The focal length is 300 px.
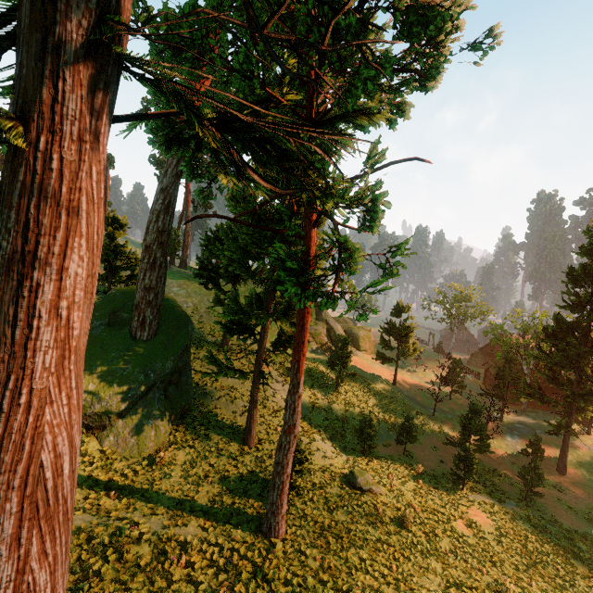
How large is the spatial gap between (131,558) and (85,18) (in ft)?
43.7

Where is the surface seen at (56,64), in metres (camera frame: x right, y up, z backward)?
(-3.30, 3.20, -4.09)

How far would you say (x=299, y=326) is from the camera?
11727 mm

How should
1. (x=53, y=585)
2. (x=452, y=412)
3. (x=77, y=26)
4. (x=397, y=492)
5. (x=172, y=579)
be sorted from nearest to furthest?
(x=77, y=26), (x=53, y=585), (x=172, y=579), (x=397, y=492), (x=452, y=412)

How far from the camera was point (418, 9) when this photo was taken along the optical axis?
714cm

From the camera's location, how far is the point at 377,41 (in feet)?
12.1

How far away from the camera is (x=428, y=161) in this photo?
10773 mm

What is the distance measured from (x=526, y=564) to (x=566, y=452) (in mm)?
18813

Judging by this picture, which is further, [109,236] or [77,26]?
[109,236]

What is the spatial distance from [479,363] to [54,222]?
230ft

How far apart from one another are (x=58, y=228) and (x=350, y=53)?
30.0ft

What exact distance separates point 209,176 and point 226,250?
3754 millimetres

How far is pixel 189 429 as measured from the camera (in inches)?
690

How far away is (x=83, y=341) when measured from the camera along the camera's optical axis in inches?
196

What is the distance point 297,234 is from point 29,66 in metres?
8.13

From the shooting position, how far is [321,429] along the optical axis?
991 inches

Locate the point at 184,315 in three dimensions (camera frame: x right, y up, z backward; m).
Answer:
(-7.84, -1.33, -20.81)

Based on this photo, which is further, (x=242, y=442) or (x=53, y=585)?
(x=242, y=442)

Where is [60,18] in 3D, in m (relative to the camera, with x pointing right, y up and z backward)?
(-3.20, 3.78, -4.03)

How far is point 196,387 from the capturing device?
72.4 ft

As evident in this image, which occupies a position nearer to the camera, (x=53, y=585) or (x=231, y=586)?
(x=53, y=585)

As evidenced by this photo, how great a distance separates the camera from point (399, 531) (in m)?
15.5

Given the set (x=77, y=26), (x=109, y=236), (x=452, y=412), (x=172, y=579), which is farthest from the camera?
(x=452, y=412)
